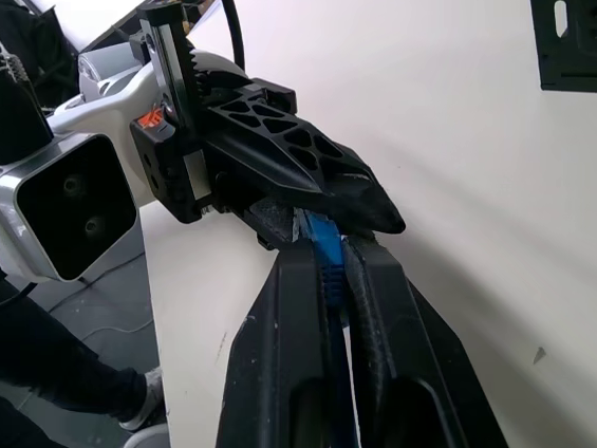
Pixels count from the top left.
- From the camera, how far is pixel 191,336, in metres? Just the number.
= 0.245
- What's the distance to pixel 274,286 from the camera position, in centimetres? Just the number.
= 7.4
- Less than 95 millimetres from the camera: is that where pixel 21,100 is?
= no
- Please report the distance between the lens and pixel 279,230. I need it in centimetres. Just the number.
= 13.3
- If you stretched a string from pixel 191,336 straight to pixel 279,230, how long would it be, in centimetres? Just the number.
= 14.1
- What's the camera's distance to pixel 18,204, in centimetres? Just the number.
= 12.3
